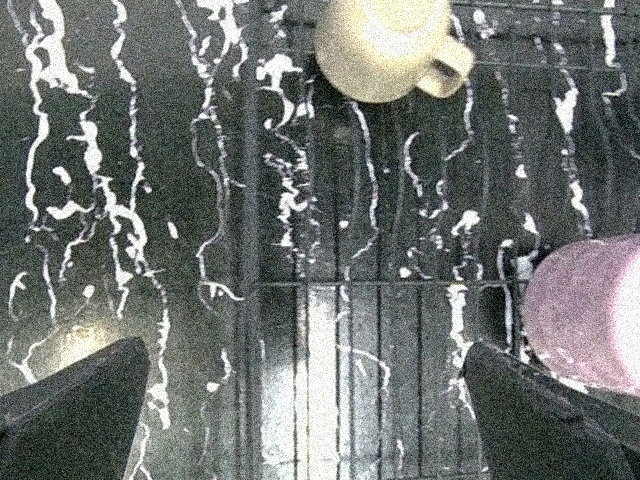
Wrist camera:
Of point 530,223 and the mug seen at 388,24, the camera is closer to the mug seen at 388,24.
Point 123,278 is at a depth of 32 cm.
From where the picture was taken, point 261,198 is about 34 cm away.
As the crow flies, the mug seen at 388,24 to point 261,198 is 12 cm.
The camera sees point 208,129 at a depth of 33 cm.
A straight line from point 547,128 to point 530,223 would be 6 cm long.
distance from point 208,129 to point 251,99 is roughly 3 cm
